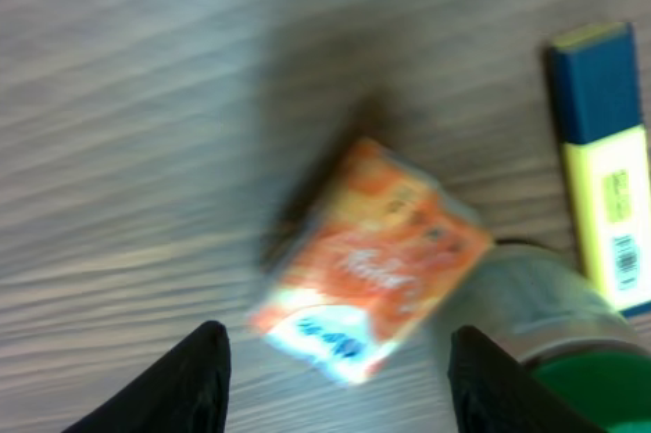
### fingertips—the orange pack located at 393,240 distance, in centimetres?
The orange pack located at 393,240 lies roughly 5.4 centimetres from the fingertips.

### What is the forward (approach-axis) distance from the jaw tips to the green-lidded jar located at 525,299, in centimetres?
The forward distance from the fingertips along the gripper's axis to the green-lidded jar located at 525,299 is 4.9 centimetres.

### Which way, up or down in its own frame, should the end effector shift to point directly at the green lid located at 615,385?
In the tool frame, pointing straight at the green lid located at 615,385 requires the gripper to move down.

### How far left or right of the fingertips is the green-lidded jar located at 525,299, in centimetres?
Relative to the jaws, the side-to-side position of the green-lidded jar located at 525,299 is 6.1 centimetres to the right.

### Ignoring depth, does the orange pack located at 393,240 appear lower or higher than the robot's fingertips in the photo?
The orange pack located at 393,240 is higher in the photo.

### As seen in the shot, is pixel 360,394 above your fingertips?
No.

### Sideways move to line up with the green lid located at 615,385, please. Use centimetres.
Measured left/right from the fingertips, the green lid located at 615,385 sits 7.0 centimetres to the right.

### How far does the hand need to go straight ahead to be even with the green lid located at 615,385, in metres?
The forward distance from the fingertips along the gripper's axis to the green lid located at 615,385 is 0.012 metres.

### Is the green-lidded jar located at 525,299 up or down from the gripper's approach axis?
To aim directly at the green-lidded jar located at 525,299, the end effector must shift, in its own frame, down.

